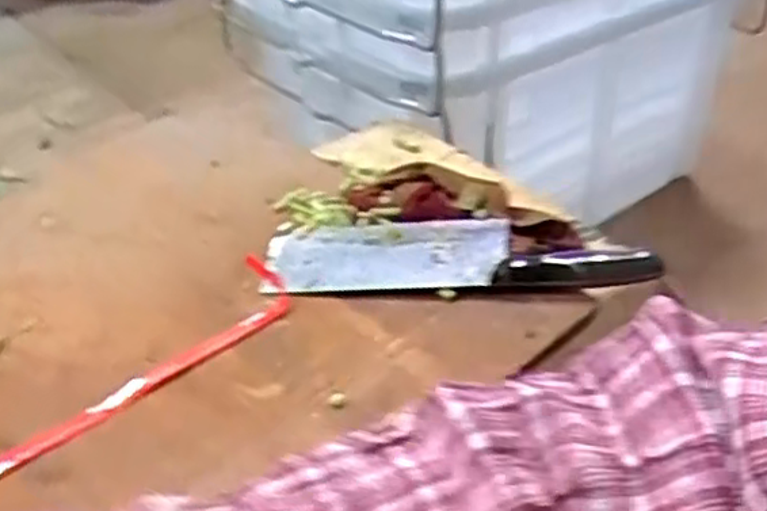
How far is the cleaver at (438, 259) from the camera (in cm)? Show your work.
Endpoints: (266, 261), (656, 254)
Actual span ≈ 29.1 cm
Span in pixels = √((656 - 266)² + (261 - 254)²) = 390 px
Focal length ≈ 850 px
Distance from the camera = focal length × actual span / span in pixels = 850 × 29.1 / 390 = 63.4 cm
